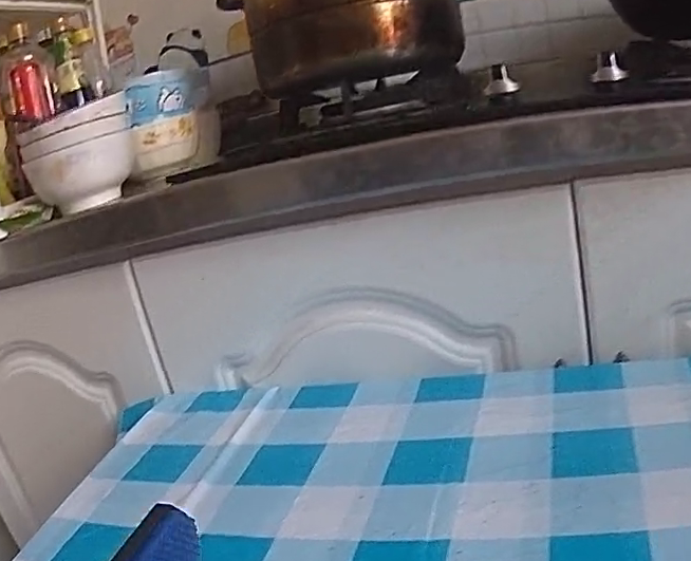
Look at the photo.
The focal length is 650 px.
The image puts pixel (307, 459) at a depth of 47.4 centimeters.
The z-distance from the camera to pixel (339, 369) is 59.0 centimeters.
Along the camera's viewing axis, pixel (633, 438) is 40.1 centimeters out.
